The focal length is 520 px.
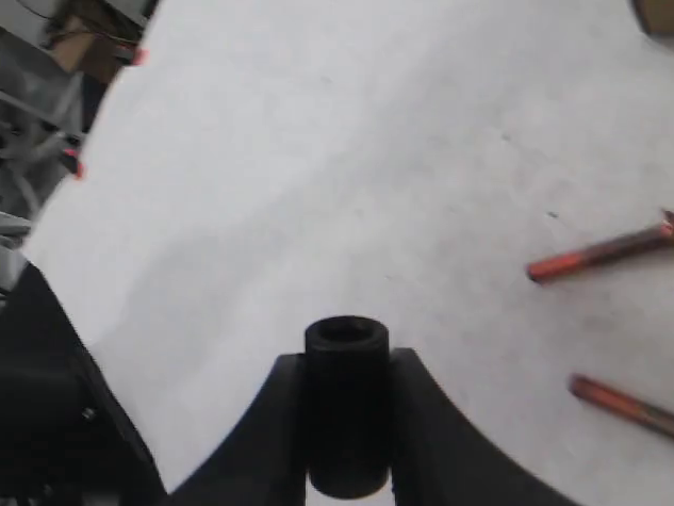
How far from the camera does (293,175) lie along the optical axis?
1.123ft

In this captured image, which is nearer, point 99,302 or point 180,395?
point 180,395

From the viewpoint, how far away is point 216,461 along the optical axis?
7.9 centimetres

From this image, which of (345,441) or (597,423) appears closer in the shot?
(345,441)

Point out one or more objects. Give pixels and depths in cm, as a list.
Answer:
- black cylindrical sleeve (346, 435): 10.7 cm

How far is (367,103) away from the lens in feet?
1.058

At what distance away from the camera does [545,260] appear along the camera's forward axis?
9.44 inches

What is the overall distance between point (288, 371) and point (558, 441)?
0.170m

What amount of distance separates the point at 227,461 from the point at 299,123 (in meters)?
0.296

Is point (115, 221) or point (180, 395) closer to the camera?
point (180, 395)

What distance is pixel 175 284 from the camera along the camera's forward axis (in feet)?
1.245

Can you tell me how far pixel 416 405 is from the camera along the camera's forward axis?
91 mm

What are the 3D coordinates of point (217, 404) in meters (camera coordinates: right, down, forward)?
(-0.075, 0.095, 0.334)

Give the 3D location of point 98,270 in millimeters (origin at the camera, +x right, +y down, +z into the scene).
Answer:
(-196, 14, 432)

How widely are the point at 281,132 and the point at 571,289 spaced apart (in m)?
0.211

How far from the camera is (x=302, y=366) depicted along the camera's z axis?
108 millimetres

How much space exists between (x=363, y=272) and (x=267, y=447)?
219mm

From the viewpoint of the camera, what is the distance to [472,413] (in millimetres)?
247
